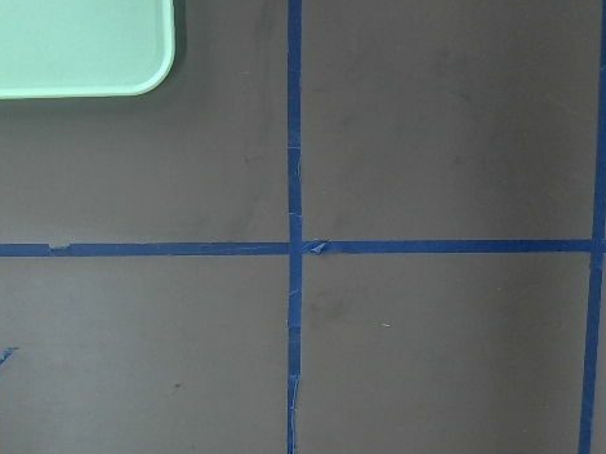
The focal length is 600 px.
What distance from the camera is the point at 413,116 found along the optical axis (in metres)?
0.465

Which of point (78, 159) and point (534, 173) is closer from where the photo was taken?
point (78, 159)

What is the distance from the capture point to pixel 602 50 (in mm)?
474

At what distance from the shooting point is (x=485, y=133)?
47.0 centimetres

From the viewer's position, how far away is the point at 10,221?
0.444m

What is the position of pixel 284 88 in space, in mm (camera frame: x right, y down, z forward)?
(-14, -104, 455)

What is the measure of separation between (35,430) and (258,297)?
0.208 meters

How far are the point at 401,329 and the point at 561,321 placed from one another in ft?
0.419

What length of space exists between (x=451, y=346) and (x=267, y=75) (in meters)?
0.255

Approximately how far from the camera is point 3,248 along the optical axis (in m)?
0.444

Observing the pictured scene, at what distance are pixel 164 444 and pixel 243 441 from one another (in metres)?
0.063

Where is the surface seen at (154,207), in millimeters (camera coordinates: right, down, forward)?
(-114, -15, 452)

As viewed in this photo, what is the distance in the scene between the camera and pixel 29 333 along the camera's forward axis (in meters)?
0.450

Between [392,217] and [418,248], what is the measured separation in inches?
1.25

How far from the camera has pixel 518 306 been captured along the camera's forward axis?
0.482m

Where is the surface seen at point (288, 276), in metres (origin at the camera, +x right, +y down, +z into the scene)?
(-0.012, 0.039, 0.465)

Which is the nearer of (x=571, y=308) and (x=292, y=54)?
(x=292, y=54)

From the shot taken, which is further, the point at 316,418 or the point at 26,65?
the point at 316,418

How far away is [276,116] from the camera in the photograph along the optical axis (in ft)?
1.496

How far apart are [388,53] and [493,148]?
10.8cm

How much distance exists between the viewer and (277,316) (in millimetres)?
466
